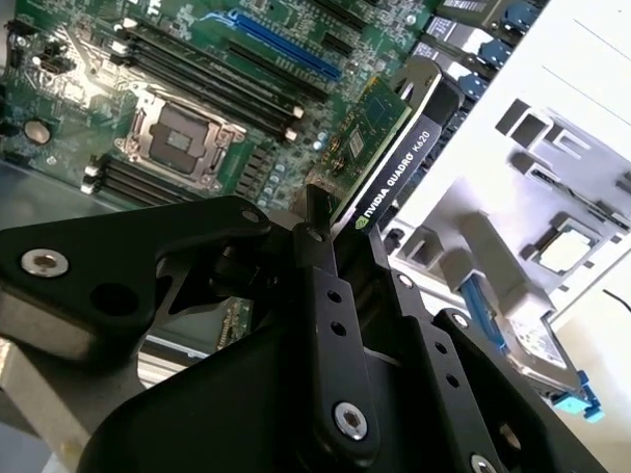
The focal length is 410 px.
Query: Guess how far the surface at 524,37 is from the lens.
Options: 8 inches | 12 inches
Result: 8 inches
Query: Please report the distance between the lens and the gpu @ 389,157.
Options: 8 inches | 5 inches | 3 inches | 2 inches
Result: 5 inches
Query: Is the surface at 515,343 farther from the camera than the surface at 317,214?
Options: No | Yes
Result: Yes
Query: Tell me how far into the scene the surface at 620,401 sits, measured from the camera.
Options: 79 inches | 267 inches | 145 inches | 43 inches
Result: 79 inches
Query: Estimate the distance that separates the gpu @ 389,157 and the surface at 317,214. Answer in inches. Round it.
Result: 1 inch
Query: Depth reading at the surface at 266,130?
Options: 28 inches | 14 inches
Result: 14 inches
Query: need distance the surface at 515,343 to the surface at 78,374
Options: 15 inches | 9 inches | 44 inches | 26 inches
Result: 15 inches
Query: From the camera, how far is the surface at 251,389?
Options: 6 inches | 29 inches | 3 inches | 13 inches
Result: 3 inches
